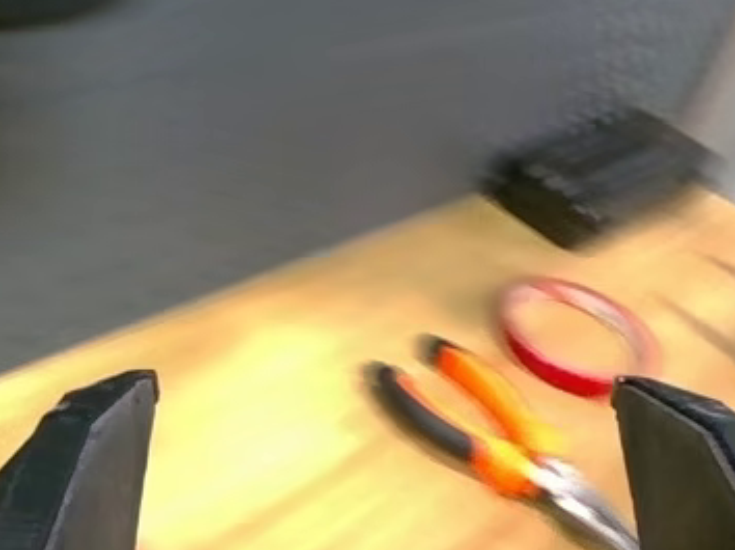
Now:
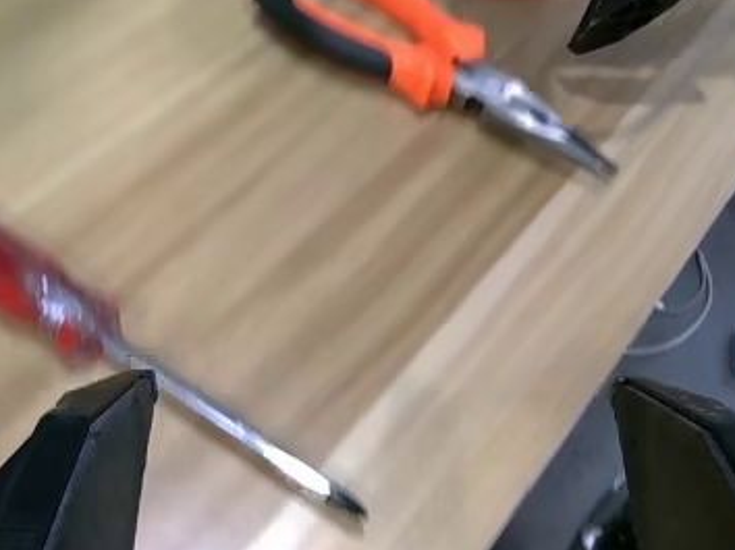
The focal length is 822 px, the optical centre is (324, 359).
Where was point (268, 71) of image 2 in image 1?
[370, 439]
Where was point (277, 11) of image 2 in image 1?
[380, 386]
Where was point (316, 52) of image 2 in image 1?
[412, 428]
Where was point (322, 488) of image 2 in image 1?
out of view
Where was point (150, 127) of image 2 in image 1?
[261, 473]
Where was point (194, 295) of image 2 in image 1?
out of view
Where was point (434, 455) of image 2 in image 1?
out of view
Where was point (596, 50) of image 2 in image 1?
hidden
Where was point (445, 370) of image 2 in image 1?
out of view
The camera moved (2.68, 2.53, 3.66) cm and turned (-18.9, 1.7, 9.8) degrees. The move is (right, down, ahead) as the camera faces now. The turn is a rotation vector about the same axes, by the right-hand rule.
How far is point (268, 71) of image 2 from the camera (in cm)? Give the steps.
Match in image 1: (370, 439)
Lens distortion: small
With the camera's turn undone = (370, 439) rotated by (18.9, -1.7, -9.8) degrees = (336, 158)
Parallax in y = 158 - 71 = 87 px
Pixels from centre = 158 - 359 = -201 px
Depth = (focal length * move down - pixels from centre * move ahead) / parallax = (822 * 2.53 - (-201) * 3.66) / 87 = (2079.66 - (-735.66)) / 87 = 2815.32 / 87 = 32.4 cm
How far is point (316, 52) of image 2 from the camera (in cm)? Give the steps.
Match in image 1: (412, 428)
Lens distortion: small
With the camera's turn undone = (412, 428) rotated by (18.9, -1.7, -9.8) degrees = (377, 139)
Parallax in y = 139 - 52 = 87 px
Pixels from centre = 139 - 359 = -220 px
Depth = (focal length * move down - pixels from centre * move ahead) / parallax = (822 * 2.53 - (-220) * 3.66) / 87 = (2079.66 - (-805.2)) / 87 = 2884.86 / 87 = 33.2 cm
